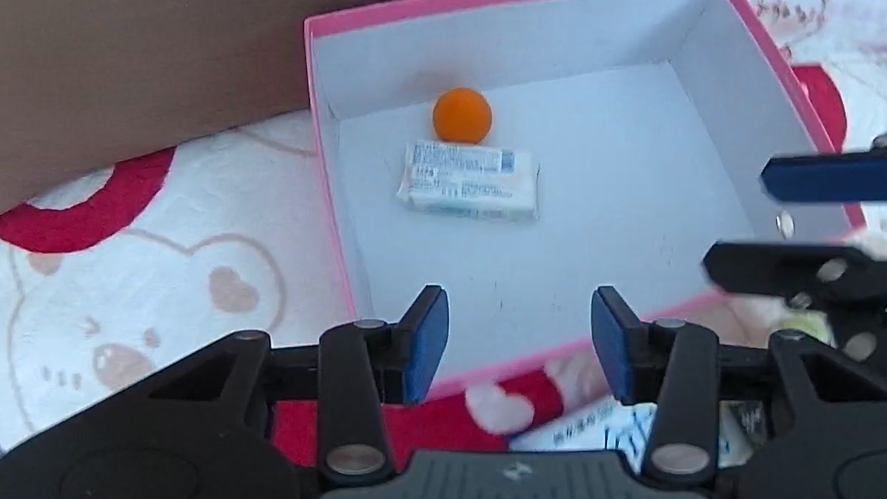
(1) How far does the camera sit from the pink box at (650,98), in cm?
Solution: about 42.9 cm
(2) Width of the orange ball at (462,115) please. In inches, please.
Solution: about 1.5 in
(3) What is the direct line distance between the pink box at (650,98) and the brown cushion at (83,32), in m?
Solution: about 0.406 m
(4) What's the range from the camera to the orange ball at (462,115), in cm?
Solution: about 35.6 cm
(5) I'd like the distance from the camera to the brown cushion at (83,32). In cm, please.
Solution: about 24.2 cm
